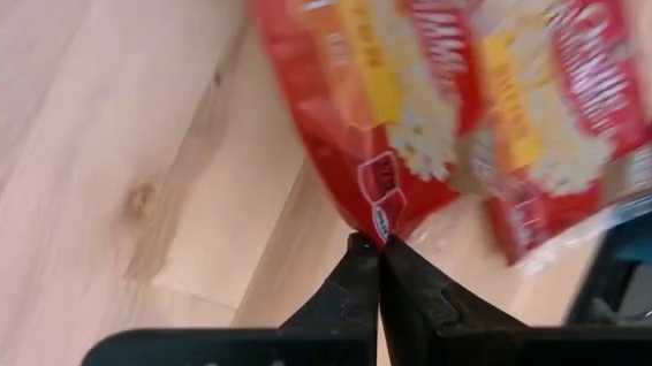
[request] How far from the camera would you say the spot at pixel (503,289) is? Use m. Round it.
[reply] 0.19 m.
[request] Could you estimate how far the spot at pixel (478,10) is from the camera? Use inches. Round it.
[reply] 6 in.
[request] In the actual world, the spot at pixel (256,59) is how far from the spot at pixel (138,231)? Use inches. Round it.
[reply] 3 in.
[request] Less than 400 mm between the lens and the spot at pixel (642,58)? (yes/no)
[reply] Yes.
